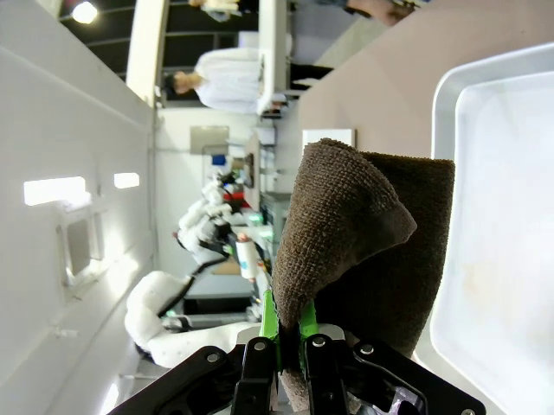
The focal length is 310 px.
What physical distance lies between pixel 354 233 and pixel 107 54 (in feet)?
22.79

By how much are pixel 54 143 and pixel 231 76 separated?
5.517 ft

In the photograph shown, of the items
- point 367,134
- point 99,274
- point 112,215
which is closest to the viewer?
point 367,134

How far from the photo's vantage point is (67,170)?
2.54 meters

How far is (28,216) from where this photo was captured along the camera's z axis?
1.85 metres

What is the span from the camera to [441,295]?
351 mm

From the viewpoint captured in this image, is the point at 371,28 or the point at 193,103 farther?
the point at 193,103

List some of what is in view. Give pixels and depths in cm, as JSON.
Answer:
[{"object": "brown cloth", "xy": [363, 251], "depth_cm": 12.4}]

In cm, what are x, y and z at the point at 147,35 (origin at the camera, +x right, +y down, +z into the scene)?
(-265.1, -363.1, 538.1)

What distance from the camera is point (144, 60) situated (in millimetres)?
5452

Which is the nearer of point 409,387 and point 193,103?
point 409,387

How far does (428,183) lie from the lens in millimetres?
145

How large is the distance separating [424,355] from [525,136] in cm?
28.2

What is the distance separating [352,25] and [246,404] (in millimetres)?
2860

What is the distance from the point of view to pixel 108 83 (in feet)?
11.36

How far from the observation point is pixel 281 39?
1.66 meters

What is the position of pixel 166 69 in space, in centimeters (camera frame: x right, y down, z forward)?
(-233.3, -303.4, 592.7)

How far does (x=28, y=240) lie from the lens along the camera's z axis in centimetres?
184.2
